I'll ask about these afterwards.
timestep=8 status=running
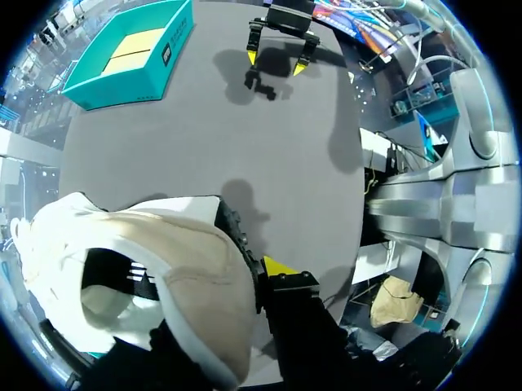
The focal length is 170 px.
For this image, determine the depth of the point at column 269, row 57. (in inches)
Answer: 16
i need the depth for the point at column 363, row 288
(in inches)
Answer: 51
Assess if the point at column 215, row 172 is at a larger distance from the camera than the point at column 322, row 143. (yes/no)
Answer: No.
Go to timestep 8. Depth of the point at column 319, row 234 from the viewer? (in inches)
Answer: 17
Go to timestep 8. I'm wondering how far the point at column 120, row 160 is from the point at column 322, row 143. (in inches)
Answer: 21
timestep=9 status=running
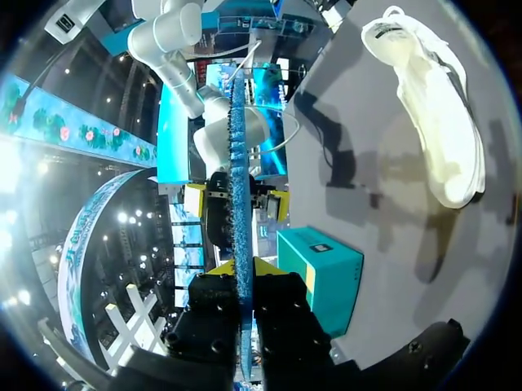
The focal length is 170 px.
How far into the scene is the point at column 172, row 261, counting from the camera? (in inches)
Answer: 240
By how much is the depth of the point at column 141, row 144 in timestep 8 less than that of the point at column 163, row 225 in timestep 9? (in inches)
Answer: 224
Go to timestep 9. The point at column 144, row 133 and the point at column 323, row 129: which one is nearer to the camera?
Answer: point at column 323, row 129
